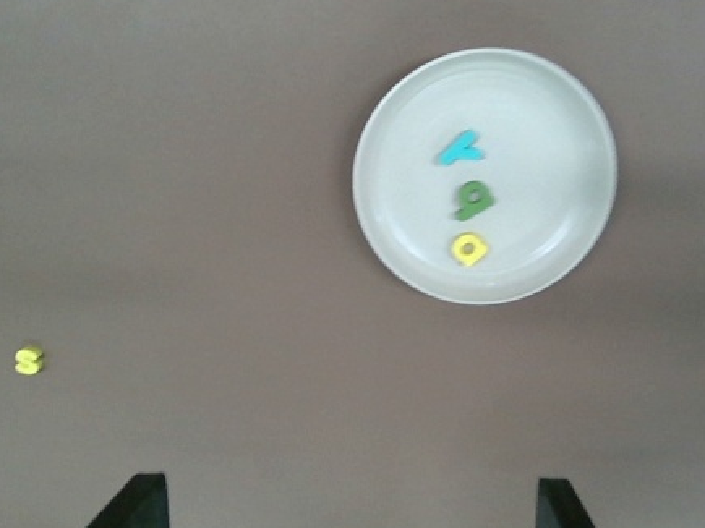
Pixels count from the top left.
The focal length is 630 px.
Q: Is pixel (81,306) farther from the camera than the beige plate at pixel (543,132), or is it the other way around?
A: pixel (81,306)
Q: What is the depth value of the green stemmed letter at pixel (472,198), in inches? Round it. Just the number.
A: 19
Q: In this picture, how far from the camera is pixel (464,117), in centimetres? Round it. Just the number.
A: 47
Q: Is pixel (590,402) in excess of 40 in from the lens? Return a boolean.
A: false
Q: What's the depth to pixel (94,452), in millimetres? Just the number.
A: 621
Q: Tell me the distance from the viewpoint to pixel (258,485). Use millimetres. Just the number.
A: 615
